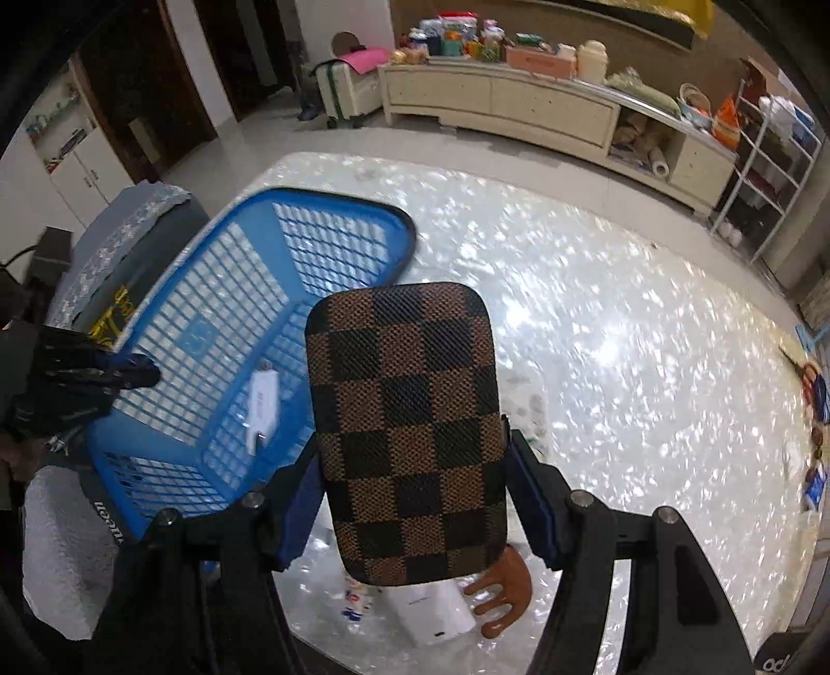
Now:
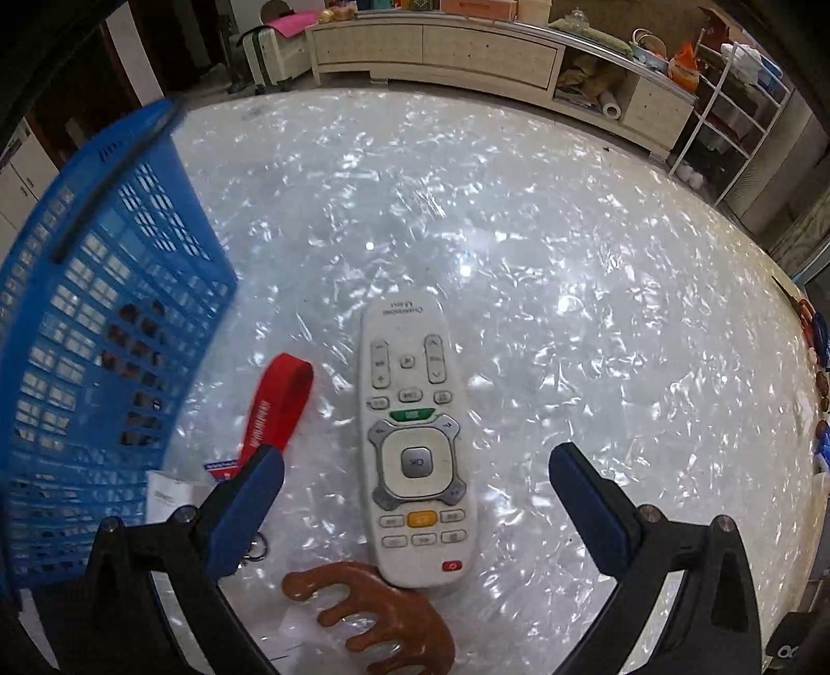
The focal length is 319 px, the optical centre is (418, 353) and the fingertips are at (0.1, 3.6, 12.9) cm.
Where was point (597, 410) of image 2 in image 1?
[626, 447]
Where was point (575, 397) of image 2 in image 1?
[613, 436]
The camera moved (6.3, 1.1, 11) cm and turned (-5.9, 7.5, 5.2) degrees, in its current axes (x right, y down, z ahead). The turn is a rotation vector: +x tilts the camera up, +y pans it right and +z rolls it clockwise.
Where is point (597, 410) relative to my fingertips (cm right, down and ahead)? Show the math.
Match in image 1: (626, 447)
Lens distortion: too large to triangulate
Depth ≈ 15.6 cm
Right of the camera ≈ 10.1 cm
Down from the camera ≈ 3.2 cm
From the fingertips = (right, down, depth) - fingertips = (10.1, 3.2, 15.6) - (0.1, 3.6, 12.9) = (10.0, -0.4, 2.7) cm
Between the fingers? no
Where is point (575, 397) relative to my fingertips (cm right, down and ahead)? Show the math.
Match in image 1: (613, 436)
Lens distortion: too large to triangulate
Depth ≈ 15.9 cm
Right of the camera ≈ 8.7 cm
Down from the camera ≈ 2.4 cm
From the fingertips = (right, down, depth) - fingertips = (8.7, 2.4, 15.9) - (0.1, 3.6, 12.9) = (8.6, -1.2, 3.0) cm
Between the fingers? no
